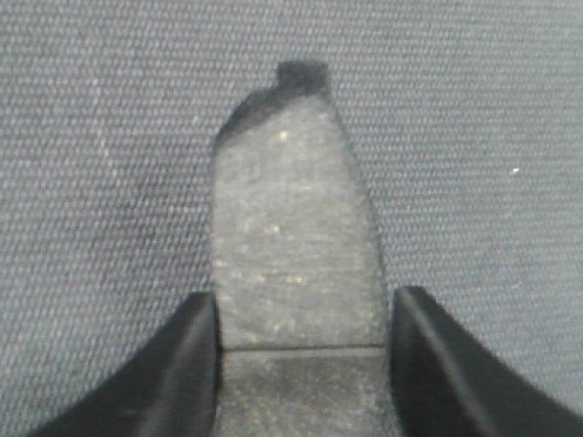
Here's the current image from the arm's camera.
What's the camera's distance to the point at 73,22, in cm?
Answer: I'd estimate 14.9 cm.
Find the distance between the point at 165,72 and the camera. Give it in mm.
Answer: About 152 mm.
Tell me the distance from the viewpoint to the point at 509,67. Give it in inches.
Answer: Somewhere near 6.8 in.
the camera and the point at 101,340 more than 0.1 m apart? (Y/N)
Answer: Y
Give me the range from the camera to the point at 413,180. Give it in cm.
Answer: Depth: 16.4 cm.
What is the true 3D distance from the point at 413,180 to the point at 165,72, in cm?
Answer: I get 7.4 cm.
